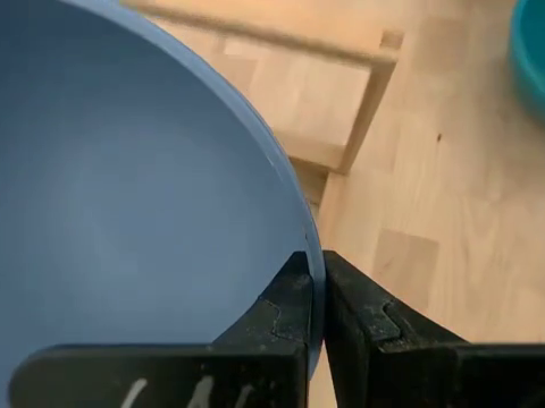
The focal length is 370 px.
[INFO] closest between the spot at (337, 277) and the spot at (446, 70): The spot at (337, 277)
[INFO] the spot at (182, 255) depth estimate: 13 centimeters
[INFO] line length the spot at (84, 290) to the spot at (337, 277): 11 centimeters
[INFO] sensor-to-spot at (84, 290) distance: 14 centimeters
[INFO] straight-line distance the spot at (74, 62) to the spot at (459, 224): 29 centimeters
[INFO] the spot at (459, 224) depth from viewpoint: 30 centimeters
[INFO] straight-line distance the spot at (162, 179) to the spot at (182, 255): 3 centimeters
